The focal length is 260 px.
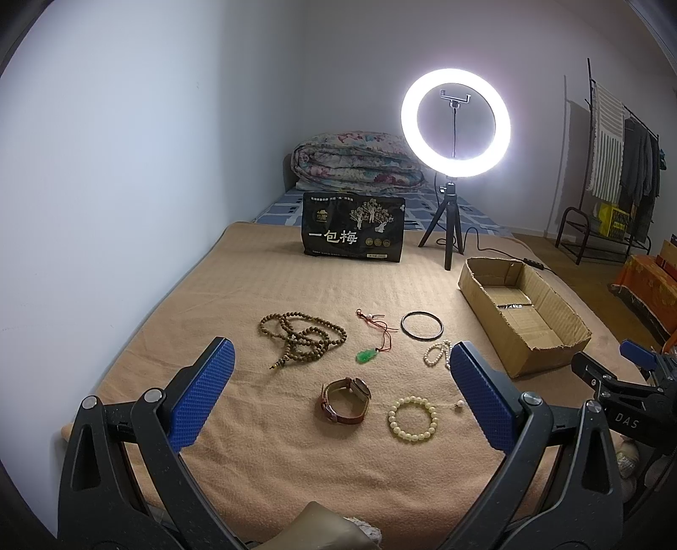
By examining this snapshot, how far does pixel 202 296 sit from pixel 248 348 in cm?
17.6

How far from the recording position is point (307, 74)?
54.81 inches

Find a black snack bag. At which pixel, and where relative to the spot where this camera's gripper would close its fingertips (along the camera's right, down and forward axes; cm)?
(353, 226), offset (3.2, -12.7, 45.8)

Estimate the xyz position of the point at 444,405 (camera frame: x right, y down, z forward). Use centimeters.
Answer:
(12.9, 16.9, 26.8)

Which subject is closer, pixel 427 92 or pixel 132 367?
pixel 132 367

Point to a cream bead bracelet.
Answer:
(412, 418)

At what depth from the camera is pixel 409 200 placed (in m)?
1.22

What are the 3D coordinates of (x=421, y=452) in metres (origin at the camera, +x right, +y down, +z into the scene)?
(0.087, 0.197, 0.215)

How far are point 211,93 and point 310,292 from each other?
570mm

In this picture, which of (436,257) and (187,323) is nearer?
(187,323)

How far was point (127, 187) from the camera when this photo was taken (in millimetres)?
319

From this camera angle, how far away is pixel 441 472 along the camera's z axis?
0.624ft

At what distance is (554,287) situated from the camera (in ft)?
1.64

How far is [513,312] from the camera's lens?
1.353 feet

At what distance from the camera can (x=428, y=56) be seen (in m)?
1.27

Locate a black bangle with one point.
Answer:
[422, 325]

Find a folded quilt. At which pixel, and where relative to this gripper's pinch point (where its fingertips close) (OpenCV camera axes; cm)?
(360,160), offset (10.7, -57.7, 112.8)

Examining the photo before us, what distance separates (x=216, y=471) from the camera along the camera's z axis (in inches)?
7.19

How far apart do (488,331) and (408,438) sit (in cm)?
22.7

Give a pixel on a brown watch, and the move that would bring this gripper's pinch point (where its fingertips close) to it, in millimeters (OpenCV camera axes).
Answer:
(346,400), offset (8, 125, 152)

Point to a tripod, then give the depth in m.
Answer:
[455, 123], 0.485 m

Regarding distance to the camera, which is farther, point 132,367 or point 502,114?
point 502,114

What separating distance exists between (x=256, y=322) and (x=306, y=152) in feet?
3.48
